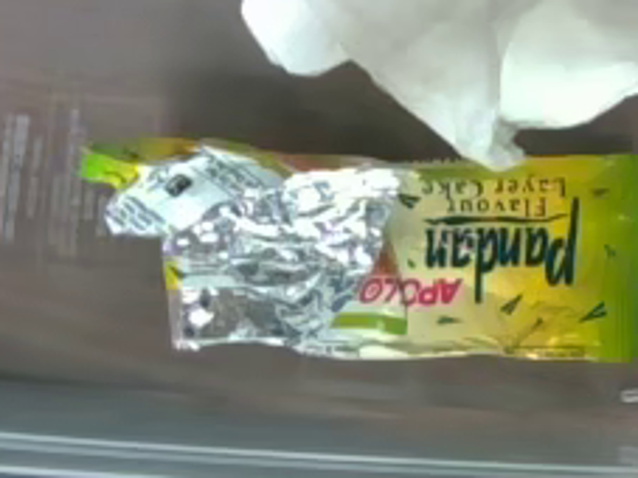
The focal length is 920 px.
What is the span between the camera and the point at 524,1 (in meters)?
0.199

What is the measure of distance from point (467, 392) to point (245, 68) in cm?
11.2

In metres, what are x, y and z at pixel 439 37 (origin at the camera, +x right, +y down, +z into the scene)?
(0.028, -0.045, 0.205)

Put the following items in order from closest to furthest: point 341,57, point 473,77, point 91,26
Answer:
point 473,77
point 341,57
point 91,26

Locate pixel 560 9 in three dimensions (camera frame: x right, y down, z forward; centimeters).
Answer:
(5.4, -5.1, 19.8)

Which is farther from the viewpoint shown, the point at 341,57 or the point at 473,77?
the point at 341,57

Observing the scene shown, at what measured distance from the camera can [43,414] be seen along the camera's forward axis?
0.256m

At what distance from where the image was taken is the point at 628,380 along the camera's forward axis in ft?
0.805

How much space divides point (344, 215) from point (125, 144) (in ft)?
0.259

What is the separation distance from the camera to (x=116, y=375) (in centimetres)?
27.0

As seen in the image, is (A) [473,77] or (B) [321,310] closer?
(A) [473,77]

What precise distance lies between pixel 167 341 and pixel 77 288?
3.0cm

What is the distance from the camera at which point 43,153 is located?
0.916ft

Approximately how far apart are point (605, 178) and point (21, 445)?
14.8 centimetres

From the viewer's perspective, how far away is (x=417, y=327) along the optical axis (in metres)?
0.239

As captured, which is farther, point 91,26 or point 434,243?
point 91,26

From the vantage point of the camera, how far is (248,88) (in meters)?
0.271

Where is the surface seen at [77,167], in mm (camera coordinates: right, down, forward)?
(-66, -20, 277)

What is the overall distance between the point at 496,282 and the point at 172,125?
0.341ft

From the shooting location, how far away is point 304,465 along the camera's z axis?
18.2 cm

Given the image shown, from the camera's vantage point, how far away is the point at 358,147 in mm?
264

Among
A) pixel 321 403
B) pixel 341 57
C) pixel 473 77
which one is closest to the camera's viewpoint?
pixel 473 77

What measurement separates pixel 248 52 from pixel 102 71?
4.2cm
